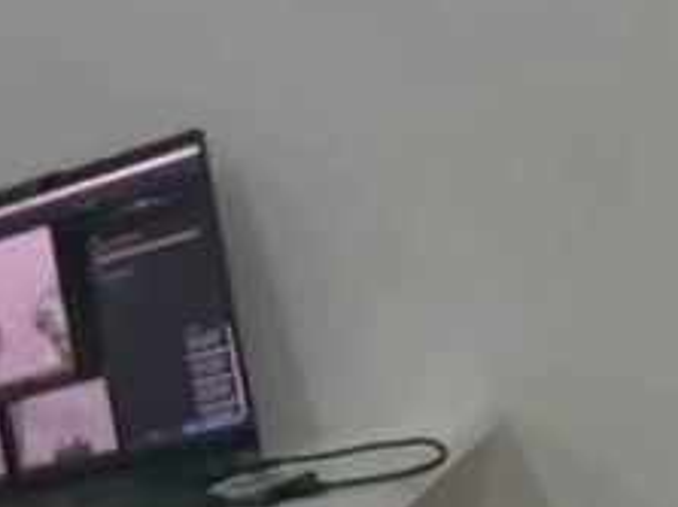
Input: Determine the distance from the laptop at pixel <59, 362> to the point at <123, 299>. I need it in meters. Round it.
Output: ~0.08 m
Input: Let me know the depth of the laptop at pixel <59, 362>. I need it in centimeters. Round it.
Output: ~88 cm
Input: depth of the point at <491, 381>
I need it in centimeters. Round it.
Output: ~76 cm
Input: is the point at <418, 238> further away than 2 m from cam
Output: no
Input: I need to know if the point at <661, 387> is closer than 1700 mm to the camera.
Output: yes
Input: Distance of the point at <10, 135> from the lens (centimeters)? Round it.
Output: ~94 cm
